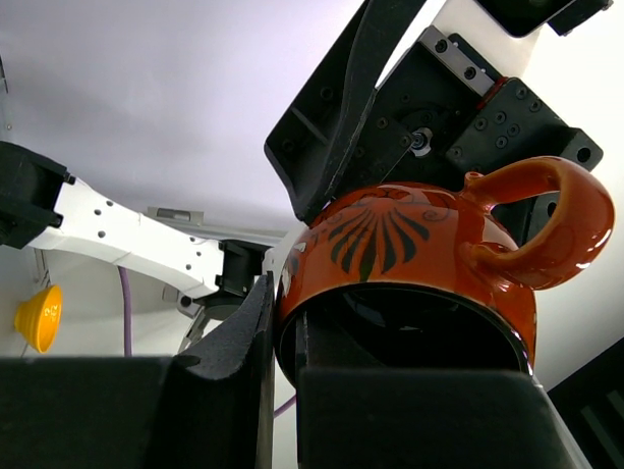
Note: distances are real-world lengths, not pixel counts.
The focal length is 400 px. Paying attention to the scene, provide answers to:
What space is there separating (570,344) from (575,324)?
0.158 m

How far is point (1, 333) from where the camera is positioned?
65.4 centimetres

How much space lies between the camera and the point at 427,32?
19.5cm

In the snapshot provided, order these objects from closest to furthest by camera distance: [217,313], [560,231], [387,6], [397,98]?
[560,231] < [387,6] < [397,98] < [217,313]

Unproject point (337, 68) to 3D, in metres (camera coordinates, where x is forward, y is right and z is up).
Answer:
(0.183, 0.012, 0.076)

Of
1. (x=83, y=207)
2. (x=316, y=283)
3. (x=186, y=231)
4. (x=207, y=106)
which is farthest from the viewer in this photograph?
(x=186, y=231)

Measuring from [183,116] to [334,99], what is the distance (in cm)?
51.5

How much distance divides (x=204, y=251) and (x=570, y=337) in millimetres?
1577

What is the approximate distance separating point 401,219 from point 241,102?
0.583 metres

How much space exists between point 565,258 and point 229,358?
7.3cm

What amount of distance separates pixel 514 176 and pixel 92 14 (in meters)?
0.601

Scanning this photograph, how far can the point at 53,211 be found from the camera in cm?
35.1

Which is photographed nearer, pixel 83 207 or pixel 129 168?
pixel 83 207

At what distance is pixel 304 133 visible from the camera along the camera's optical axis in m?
0.188

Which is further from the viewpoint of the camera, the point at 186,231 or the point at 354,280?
the point at 186,231

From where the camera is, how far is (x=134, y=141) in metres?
0.651

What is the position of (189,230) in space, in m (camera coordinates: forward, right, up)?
(0.760, -0.234, 0.007)

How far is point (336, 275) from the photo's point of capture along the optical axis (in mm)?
104

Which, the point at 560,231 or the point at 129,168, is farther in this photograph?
the point at 129,168

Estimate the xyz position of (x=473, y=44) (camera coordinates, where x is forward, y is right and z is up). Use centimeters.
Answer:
(20.3, 8.3, 9.7)

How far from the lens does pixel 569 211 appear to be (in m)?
0.085

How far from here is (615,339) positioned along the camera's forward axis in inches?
63.42

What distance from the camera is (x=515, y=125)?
20.4cm
